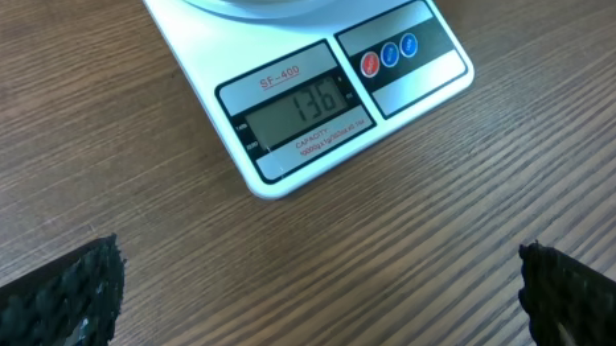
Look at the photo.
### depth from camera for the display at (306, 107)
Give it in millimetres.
222mm

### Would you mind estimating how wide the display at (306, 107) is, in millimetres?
20mm

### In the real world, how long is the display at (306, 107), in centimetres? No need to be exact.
5cm

